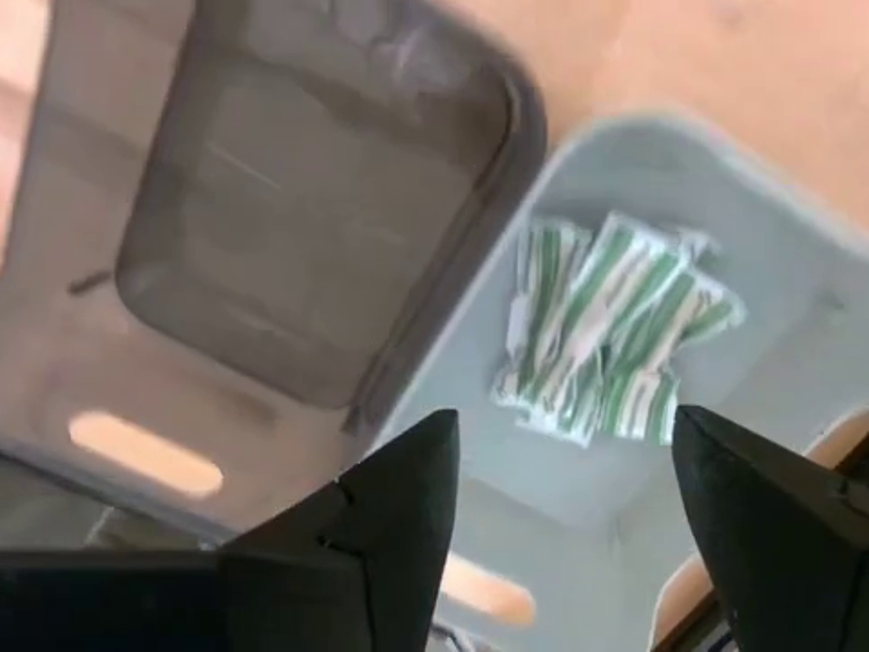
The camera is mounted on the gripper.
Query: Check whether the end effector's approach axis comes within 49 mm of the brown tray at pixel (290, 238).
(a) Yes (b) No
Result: b
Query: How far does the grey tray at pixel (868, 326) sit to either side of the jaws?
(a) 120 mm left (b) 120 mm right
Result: b
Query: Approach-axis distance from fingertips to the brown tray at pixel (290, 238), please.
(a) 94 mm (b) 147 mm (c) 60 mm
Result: b
